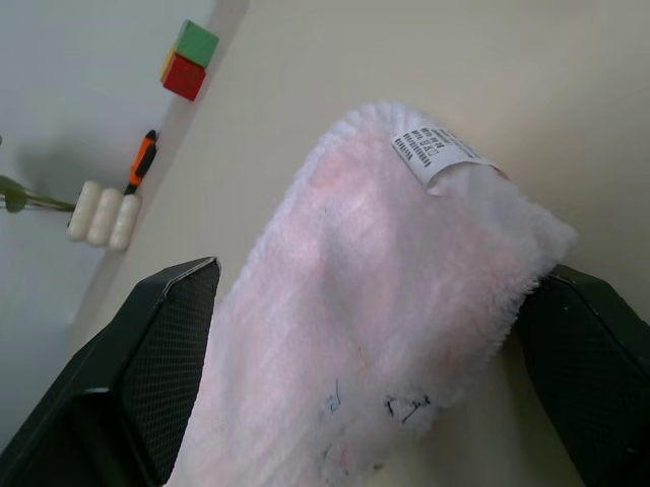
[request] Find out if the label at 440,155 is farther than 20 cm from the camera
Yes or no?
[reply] no
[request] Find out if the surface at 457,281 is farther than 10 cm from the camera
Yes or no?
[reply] no
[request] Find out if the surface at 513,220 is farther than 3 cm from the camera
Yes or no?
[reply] yes
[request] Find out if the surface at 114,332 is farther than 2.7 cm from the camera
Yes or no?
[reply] yes
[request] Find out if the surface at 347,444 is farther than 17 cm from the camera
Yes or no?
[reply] no
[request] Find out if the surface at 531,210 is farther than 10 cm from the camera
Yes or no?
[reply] no
